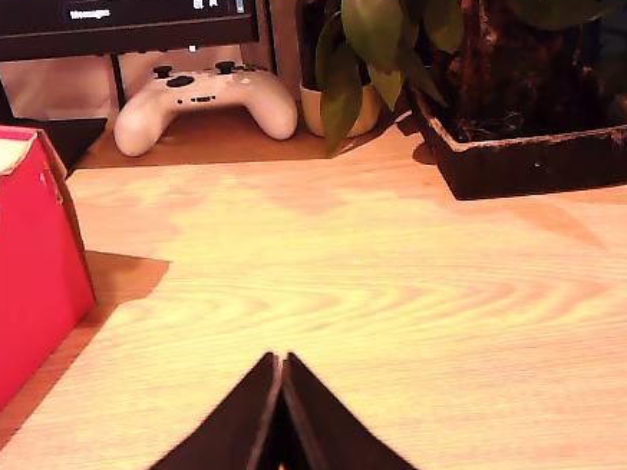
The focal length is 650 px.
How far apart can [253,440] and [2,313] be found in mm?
249

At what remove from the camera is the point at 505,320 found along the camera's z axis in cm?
34.4

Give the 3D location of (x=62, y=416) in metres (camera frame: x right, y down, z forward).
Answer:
(-0.121, 0.088, 0.308)

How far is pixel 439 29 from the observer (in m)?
0.426

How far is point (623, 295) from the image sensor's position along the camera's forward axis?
1.161 ft

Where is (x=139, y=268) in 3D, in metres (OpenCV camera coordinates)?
(-0.111, 0.022, 0.410)

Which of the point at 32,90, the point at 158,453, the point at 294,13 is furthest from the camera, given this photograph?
the point at 32,90

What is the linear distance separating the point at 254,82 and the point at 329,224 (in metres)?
0.181

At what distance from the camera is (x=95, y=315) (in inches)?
14.66

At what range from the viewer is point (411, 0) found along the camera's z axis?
416mm

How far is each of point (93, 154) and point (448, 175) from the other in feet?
1.019

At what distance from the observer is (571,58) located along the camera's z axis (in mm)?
486

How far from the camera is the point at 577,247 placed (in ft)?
1.290

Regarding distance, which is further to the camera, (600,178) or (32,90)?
(32,90)

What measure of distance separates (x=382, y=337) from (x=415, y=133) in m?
0.254

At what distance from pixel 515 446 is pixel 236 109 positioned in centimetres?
43.6

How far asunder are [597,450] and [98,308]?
266 millimetres

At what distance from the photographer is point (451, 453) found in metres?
0.277

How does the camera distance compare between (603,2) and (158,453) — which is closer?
(158,453)

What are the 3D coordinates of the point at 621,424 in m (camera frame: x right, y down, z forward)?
(0.128, 0.080, 0.284)

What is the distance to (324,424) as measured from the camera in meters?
0.099

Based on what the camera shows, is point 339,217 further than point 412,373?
Yes

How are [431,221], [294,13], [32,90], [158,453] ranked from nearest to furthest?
[158,453]
[431,221]
[294,13]
[32,90]
